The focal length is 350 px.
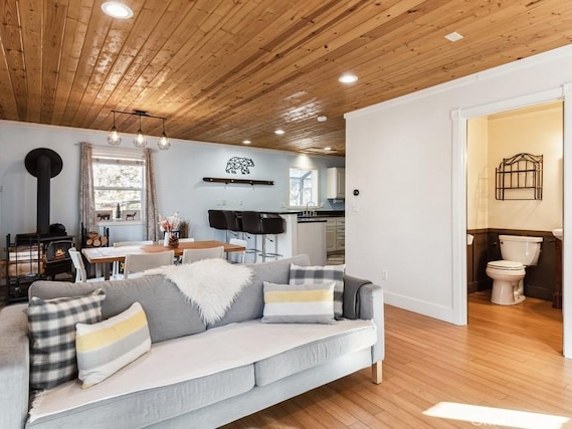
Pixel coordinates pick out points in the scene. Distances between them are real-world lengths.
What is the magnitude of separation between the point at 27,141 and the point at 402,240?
5731 millimetres

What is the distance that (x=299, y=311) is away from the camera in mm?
2405

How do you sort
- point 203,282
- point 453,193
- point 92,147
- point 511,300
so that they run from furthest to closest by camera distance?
point 92,147
point 511,300
point 453,193
point 203,282

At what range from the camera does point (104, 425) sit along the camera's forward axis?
57.5 inches

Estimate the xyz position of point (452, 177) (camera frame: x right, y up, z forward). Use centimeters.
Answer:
(172, 38, 366)

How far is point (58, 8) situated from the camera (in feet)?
7.17

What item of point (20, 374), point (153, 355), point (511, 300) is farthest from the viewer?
point (511, 300)

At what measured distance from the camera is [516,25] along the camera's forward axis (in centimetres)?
242

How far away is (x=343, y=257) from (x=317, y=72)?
4485 millimetres

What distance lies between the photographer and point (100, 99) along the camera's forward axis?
419 cm

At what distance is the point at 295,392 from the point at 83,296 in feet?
4.18

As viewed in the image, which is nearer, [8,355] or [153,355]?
[8,355]

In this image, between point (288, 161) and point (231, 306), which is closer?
point (231, 306)

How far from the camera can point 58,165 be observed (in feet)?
18.6

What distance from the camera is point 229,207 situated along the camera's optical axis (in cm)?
746

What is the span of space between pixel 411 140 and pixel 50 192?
5.40 meters

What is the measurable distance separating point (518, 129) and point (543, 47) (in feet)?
7.52

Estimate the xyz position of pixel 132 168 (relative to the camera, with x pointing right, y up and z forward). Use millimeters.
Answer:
(-2774, 834, 6382)

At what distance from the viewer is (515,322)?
373 cm

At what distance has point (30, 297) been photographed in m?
1.80

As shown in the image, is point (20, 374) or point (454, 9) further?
point (454, 9)

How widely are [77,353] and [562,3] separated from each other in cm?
328

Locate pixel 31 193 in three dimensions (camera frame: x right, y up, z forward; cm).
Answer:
(-397, 33, 552)
